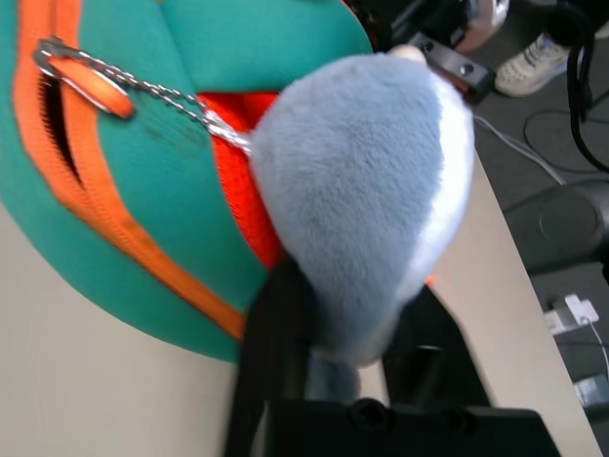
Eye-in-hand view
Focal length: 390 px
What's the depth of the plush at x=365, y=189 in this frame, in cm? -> Somewhere near 9.0 centimeters.
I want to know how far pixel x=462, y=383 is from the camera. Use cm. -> Its depth is about 7.6 centimeters.
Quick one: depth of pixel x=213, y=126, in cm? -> Roughly 10.3 centimeters.
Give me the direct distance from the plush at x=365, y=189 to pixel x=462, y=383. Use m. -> Roughly 0.046 meters.
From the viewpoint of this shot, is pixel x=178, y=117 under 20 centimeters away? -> Yes.
